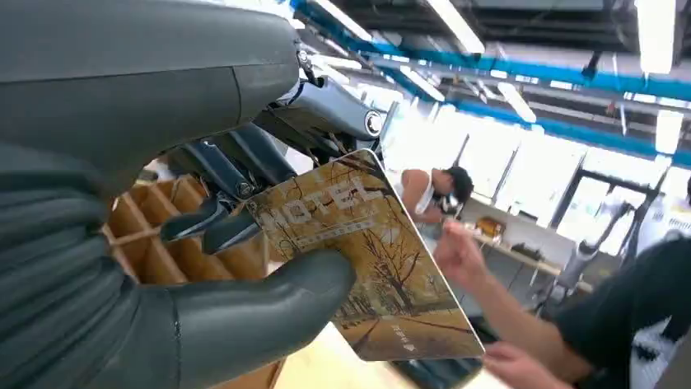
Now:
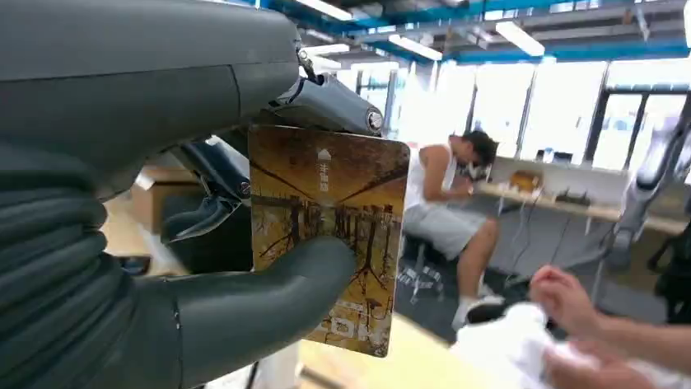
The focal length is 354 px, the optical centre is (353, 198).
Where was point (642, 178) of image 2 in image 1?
[586, 241]
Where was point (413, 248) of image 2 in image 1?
hidden
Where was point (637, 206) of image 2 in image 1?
[575, 264]
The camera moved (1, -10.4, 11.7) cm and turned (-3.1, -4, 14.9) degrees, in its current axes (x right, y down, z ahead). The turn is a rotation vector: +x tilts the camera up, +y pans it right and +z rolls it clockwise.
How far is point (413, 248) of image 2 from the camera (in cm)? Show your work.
Same point in image 1: hidden, so can't triangulate
Depth by eye ≈ 241.9 cm
